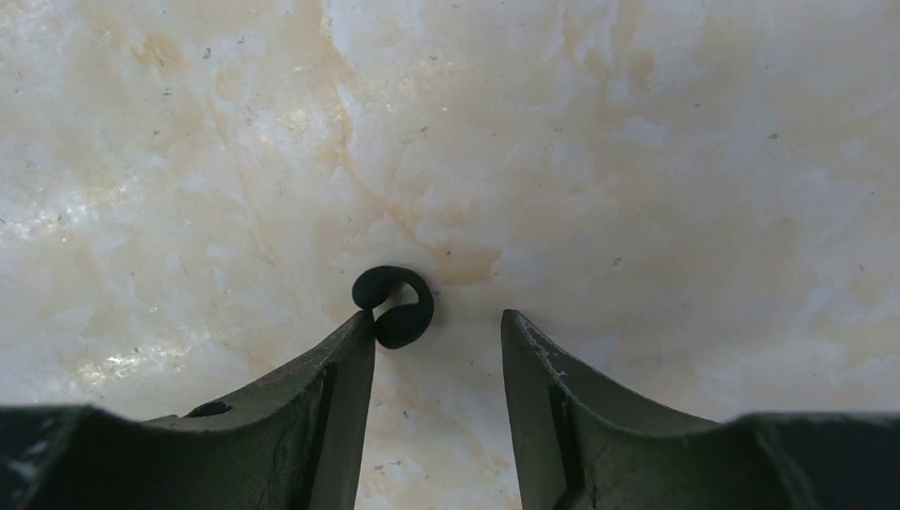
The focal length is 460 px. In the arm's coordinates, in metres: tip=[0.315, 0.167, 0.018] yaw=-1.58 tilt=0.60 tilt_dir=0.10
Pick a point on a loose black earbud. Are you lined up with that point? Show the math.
Loose black earbud: at (395, 305)
Spot straight below the gripper: (439, 315)
Error right in the picture ≈ -0.015 m
Error up in the picture ≈ 0.003 m
Picture right, in the arm's axes = (cos(yaw), sin(yaw)) = (cos(-1.58), sin(-1.58)) = (-0.009, -1.000)
Picture up, in the arm's axes = (-sin(yaw), cos(yaw)) = (1.000, -0.009)
Move = error right · picture right + error up · picture up = -0.015 · (-0.009, -1.000) + 0.003 · (1.000, -0.009) = (0.003, 0.015) m
New position = tip + move = (0.315, 0.167) + (0.003, 0.015) = (0.318, 0.182) m
Length of the move = √(0.003² + 0.015²) = 0.015 m
Lined up (within 0.02 m)? 0.015 < 0.02, so yes
